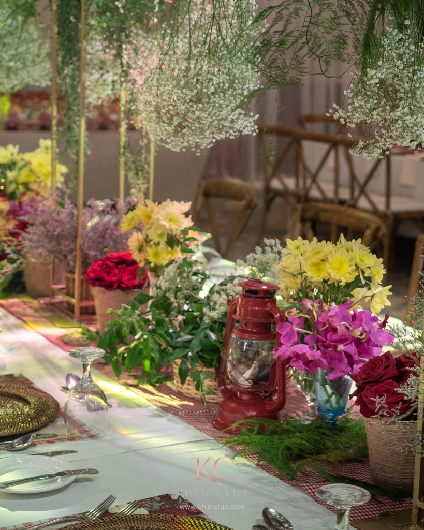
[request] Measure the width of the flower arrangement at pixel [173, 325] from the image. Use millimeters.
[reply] I'd estimate 294 mm.
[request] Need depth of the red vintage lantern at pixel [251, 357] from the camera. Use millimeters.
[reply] That's 1820 mm.
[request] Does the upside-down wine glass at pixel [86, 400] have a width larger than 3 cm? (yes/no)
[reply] yes
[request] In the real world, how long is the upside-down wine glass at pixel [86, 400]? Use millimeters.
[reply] I'd say 152 mm.
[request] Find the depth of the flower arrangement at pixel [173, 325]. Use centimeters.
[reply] Depth: 206.1 cm.
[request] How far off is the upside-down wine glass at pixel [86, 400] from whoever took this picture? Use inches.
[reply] The camera is 69.7 in from the upside-down wine glass at pixel [86, 400].
